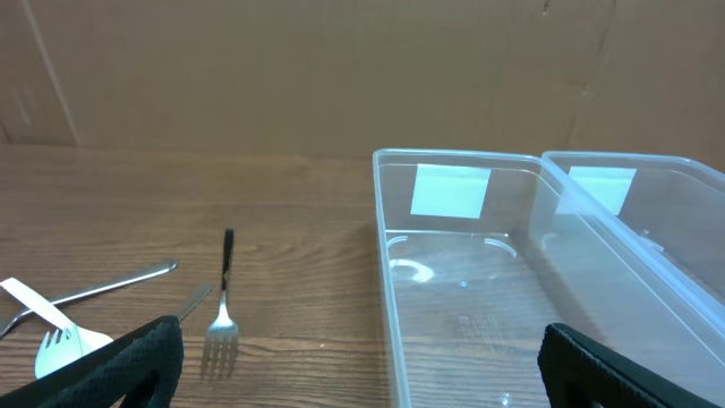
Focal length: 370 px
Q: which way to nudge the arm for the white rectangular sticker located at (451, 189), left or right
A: right
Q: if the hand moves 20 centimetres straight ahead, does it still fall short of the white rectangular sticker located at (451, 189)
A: Yes
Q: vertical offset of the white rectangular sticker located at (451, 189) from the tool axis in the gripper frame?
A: Down: 9.2 centimetres
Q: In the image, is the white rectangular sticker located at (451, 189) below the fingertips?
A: No
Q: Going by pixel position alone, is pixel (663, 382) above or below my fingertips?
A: Below
